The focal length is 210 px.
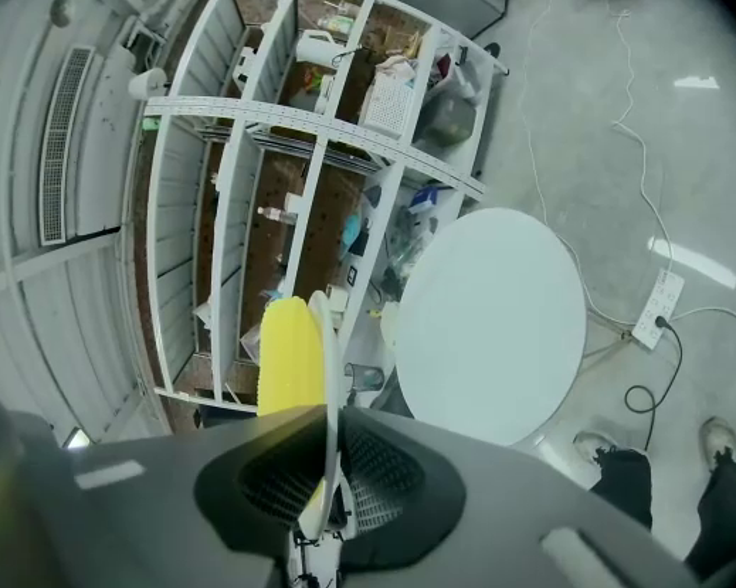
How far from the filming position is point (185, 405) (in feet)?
6.332

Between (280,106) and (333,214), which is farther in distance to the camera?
(333,214)

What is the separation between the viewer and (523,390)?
0.275 m

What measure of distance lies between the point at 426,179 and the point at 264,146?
3.898 ft

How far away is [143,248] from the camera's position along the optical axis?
1234 millimetres

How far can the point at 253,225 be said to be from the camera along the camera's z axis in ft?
4.835

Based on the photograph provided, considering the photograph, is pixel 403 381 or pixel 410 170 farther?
pixel 410 170

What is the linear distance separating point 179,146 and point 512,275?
162.7 cm

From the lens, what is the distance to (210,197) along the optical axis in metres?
1.271

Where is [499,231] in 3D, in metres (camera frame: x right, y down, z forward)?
(0.245, -0.115, 0.367)

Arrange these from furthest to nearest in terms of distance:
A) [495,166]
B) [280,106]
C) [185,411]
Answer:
[185,411]
[495,166]
[280,106]

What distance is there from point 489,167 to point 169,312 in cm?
230.8

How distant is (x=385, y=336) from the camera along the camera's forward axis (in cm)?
125.9

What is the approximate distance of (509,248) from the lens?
13.63 inches

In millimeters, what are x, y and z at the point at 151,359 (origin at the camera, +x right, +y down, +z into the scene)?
(-2338, 702, 1574)

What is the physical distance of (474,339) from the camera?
389 mm

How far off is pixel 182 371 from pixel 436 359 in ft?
6.609
